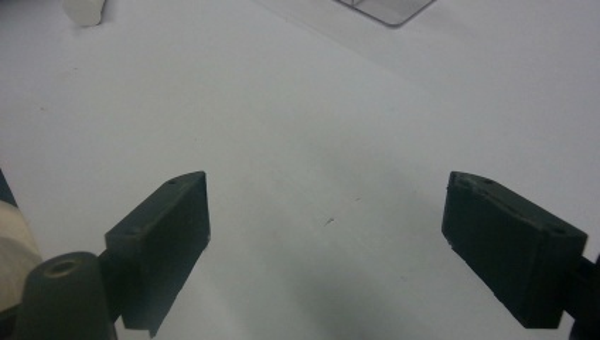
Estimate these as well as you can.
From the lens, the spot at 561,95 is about 18.1 cm away.
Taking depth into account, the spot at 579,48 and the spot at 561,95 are 4.7 cm apart.
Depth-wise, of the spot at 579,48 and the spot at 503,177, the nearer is the spot at 503,177.
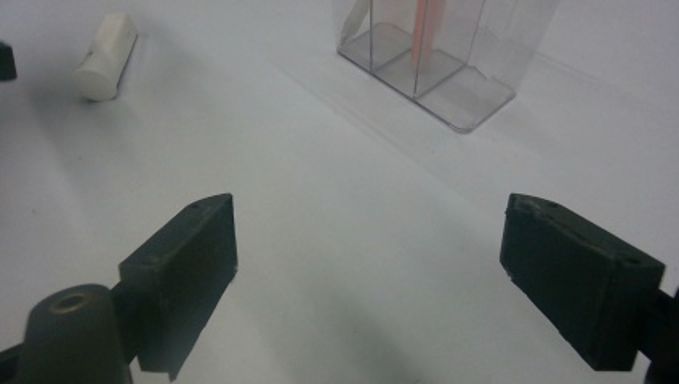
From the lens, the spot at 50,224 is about 19.9 cm away.
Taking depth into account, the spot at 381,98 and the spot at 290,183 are 9.1 cm apart.
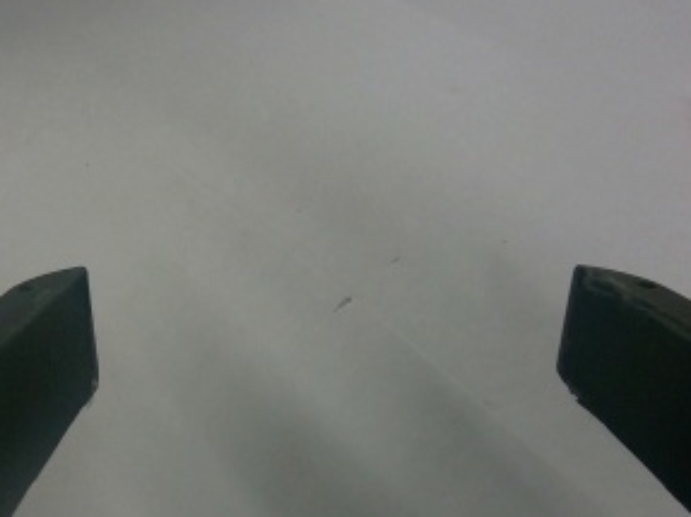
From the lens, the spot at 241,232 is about 15.2 cm away.
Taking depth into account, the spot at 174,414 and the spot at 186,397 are 0.5 cm apart.
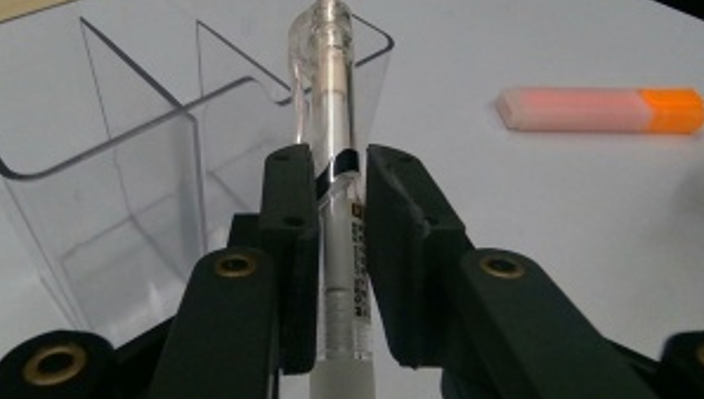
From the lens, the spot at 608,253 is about 24.6 cm away.
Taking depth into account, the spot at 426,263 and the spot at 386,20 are 30.3 cm apart.
